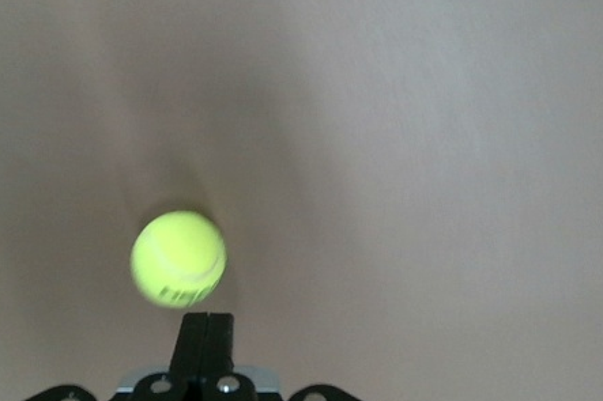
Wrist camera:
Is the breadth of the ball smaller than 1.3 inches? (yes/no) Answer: No
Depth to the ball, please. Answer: Somewhere near 13.5 inches.
